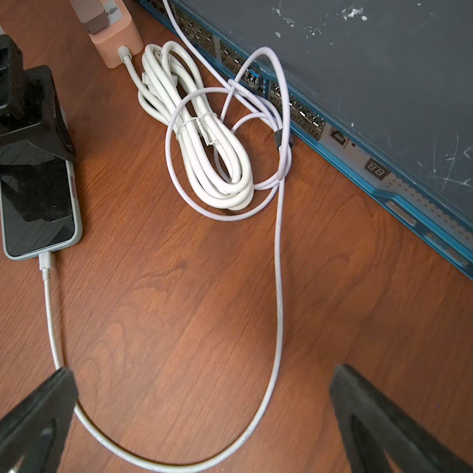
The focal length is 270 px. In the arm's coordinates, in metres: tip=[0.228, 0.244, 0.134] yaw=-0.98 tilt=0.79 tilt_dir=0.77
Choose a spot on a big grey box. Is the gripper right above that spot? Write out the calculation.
Big grey box: at (412, 103)
Going straight down, the gripper lands at: (238, 353)
Gap right in the picture ≈ 0.132 m
Gap up in the picture ≈ 0.162 m
Picture right, in the arm's axes = (cos(yaw), sin(yaw)) = (cos(-0.98), sin(-0.98)) = (0.557, -0.830)
Picture up, in the arm's axes = (-sin(yaw), cos(yaw)) = (0.830, 0.557)
Move = gap right × picture right + gap up × picture up = 0.132 × (0.557, -0.830) + 0.162 × (0.830, 0.557) = (0.208, -0.019) m
Goal = tip + move = (0.228, 0.244) + (0.208, -0.019) = (0.436, 0.225) m
Distance to move = √(0.208² + (-0.019)²) = 0.209 m
Lined up (within 0.02 m)? 0.209 ≥ 0.02, so no
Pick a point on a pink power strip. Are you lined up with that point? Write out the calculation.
Pink power strip: at (114, 44)
Going straight down, the gripper lands at: (238, 353)
Gap right in the picture ≈ -0.124 m
Gap up in the picture ≈ 0.291 m
Picture right, in the arm's axes = (cos(yaw), sin(yaw)) = (cos(-0.98), sin(-0.98)) = (0.557, -0.830)
Picture up, in the arm's axes = (-sin(yaw), cos(yaw)) = (0.830, 0.557)
Move = gap right × picture right + gap up × picture up = -0.124 × (0.557, -0.830) + 0.291 × (0.830, 0.557) = (0.172, 0.265) m
Goal = tip + move = (0.228, 0.244) + (0.172, 0.265) = (0.400, 0.509) m
Distance to move = √(0.172² + 0.265²) = 0.316 m
Lined up (within 0.02 m)? 0.316 ≥ 0.02, so no
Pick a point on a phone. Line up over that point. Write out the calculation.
Phone: at (36, 205)
Going straight down, the gripper lands at: (238, 353)
Gap right in the picture ≈ -0.192 m
Gap up in the picture ≈ 0.123 m
Picture right, in the arm's axes = (cos(yaw), sin(yaw)) = (cos(-0.98), sin(-0.98)) = (0.557, -0.830)
Picture up, in the arm's axes = (-sin(yaw), cos(yaw)) = (0.830, 0.557)
Move = gap right × picture right + gap up × picture up = -0.192 × (0.557, -0.830) + 0.123 × (0.830, 0.557) = (-0.005, 0.228) m
Goal = tip + move = (0.228, 0.244) + (-0.005, 0.228) = (0.223, 0.472) m
Distance to move = √((-0.005)² + 0.228²) = 0.228 m
Lined up to begin with (within 0.02 m)? 0.228 ≥ 0.02, so no
